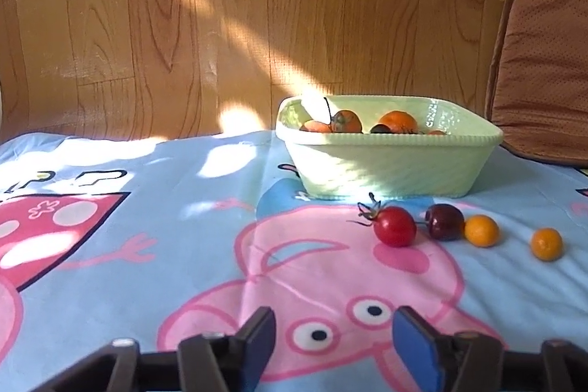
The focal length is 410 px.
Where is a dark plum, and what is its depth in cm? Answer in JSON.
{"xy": [444, 221], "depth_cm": 24.9}
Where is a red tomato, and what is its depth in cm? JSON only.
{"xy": [394, 226], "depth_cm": 24.1}
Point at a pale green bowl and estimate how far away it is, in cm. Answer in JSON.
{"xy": [389, 167], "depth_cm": 28.4}
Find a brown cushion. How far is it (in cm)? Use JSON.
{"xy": [584, 74], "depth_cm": 48.0}
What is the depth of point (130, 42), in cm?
42.8
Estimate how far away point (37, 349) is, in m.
0.157
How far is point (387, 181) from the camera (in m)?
0.293
